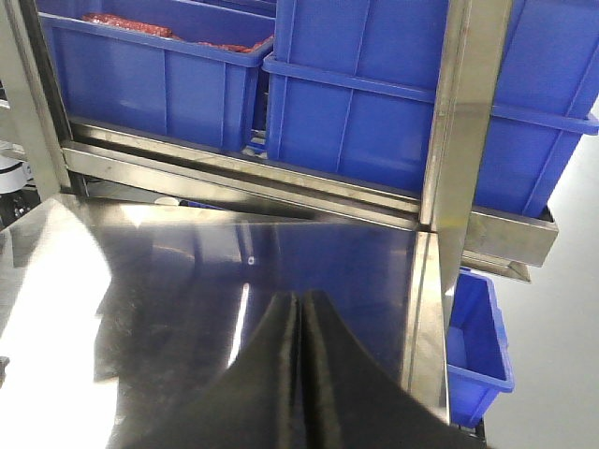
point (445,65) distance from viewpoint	0.538 m
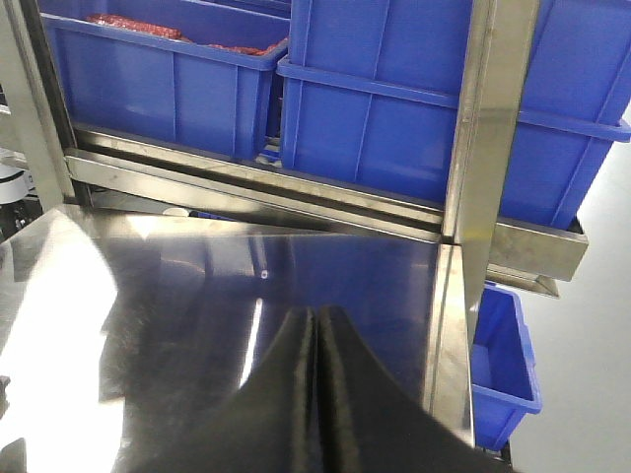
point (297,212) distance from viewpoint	0.699 m
